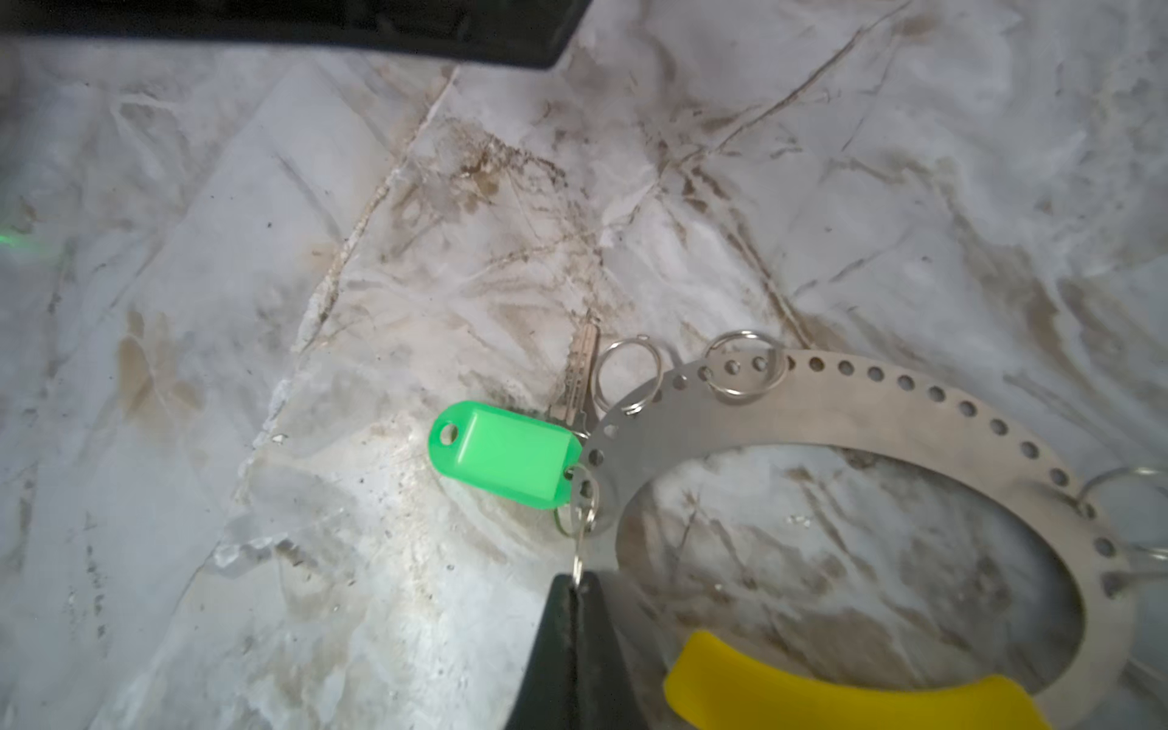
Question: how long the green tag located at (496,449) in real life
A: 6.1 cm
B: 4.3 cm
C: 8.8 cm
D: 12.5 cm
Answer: B: 4.3 cm

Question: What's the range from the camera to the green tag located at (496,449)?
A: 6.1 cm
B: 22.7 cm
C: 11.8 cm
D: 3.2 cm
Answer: C: 11.8 cm

